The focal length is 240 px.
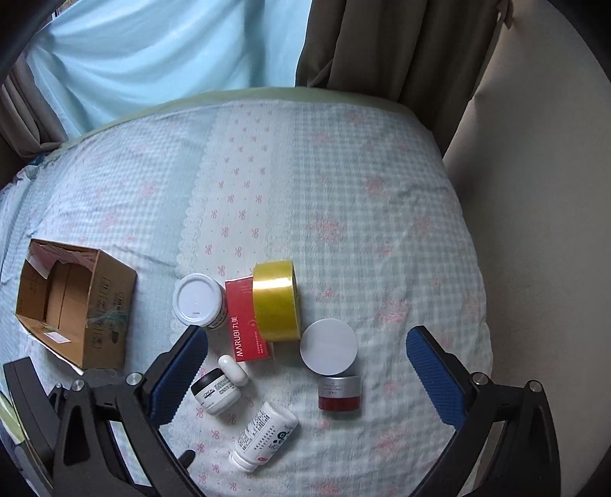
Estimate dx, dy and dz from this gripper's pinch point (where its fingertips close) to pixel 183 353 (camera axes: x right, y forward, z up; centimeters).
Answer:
(-5.4, -4.4, -0.4)

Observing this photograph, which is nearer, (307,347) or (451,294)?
(307,347)

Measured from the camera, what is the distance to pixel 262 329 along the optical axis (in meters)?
0.22

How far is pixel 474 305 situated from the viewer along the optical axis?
0.994 feet

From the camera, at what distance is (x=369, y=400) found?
10.03 inches

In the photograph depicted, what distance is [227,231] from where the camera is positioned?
1.089 ft

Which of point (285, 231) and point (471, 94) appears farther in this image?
point (471, 94)

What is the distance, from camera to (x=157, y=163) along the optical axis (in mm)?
379

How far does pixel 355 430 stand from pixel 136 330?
34.4cm

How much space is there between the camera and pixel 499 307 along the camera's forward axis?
383mm

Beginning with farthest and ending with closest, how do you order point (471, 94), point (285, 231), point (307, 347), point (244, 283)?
point (471, 94)
point (285, 231)
point (244, 283)
point (307, 347)

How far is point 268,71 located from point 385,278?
0.76 m

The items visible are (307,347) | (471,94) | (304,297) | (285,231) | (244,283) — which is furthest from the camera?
(471,94)

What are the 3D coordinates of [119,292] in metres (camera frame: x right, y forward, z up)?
(-0.272, 0.259, -0.047)

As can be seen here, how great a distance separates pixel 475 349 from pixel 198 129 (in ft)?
2.20

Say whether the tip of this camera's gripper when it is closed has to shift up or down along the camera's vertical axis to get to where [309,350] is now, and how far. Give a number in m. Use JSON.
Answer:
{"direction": "down", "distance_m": 0.063}

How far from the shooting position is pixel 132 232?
32.6 centimetres

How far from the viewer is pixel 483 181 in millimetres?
438

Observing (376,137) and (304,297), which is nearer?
(304,297)

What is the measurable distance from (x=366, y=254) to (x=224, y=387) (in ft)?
0.84

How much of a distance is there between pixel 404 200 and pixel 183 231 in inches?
14.31

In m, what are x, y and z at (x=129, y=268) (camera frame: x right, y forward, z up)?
(-0.272, 0.286, -0.013)

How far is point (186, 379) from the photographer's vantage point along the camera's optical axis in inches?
3.31

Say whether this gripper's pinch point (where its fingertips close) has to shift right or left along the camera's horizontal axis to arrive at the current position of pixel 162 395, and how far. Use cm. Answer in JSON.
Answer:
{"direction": "left", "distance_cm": 5.4}

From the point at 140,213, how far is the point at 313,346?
365 mm

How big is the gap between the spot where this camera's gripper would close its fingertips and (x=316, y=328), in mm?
132

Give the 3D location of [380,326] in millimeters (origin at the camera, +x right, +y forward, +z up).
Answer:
(98, 290, -87)
